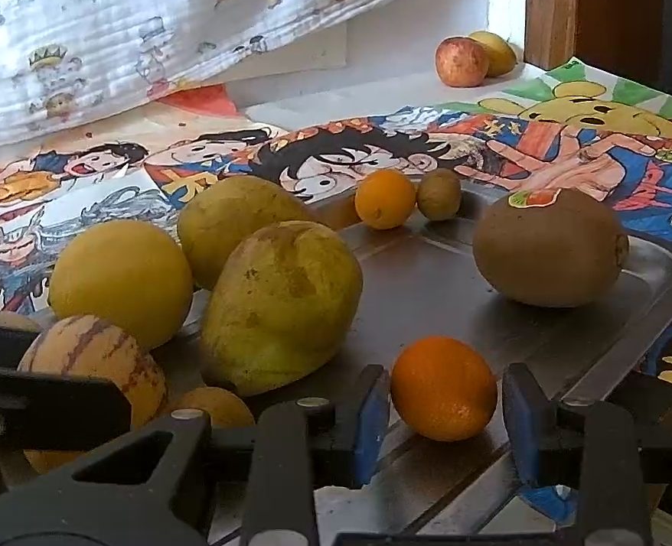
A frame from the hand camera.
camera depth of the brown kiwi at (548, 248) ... 8 inches
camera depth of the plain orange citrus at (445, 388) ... 5 inches
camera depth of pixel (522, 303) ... 9 inches
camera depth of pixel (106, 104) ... 19 inches
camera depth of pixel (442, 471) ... 6 inches
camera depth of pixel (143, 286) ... 8 inches
